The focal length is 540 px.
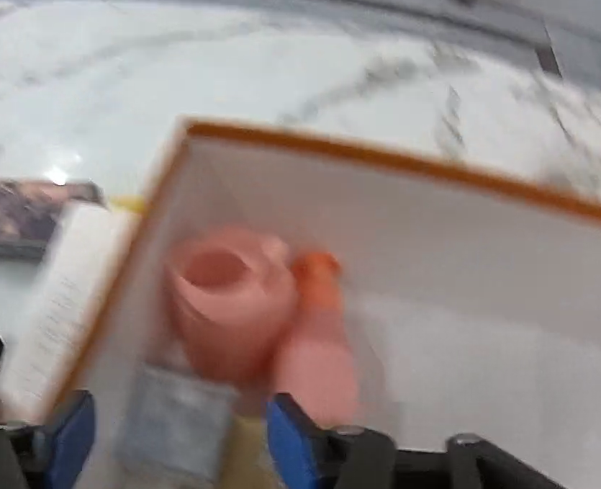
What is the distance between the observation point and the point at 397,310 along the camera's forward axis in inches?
12.90

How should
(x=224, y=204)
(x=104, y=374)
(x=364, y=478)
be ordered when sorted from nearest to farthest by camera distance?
1. (x=364, y=478)
2. (x=104, y=374)
3. (x=224, y=204)

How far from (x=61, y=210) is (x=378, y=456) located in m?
0.305

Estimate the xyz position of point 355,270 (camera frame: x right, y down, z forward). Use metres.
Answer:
(0.032, 0.015, 0.315)

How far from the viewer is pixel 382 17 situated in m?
1.405

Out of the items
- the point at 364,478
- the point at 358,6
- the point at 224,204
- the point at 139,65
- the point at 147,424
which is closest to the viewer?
the point at 364,478

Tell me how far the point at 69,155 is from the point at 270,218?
210 millimetres

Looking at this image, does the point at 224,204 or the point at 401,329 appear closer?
the point at 224,204

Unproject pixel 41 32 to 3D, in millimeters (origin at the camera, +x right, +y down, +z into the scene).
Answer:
(-284, -250, 534)

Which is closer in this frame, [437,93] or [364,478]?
[364,478]

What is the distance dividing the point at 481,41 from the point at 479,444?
4.891ft

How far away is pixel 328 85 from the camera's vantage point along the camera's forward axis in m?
0.476

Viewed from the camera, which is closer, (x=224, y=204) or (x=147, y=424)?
(x=147, y=424)

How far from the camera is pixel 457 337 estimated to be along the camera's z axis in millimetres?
319

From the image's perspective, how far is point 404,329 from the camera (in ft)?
1.051

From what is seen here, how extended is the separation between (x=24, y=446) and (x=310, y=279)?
0.216 meters

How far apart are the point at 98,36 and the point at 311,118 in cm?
26.4

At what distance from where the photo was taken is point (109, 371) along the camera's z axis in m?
0.203

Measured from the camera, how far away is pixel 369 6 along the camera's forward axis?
1.444 m

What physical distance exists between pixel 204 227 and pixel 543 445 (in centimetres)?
23.6

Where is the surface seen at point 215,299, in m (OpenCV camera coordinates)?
(-0.038, 0.025, 0.242)

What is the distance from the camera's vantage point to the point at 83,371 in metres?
0.181

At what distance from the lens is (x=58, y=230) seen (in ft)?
1.066
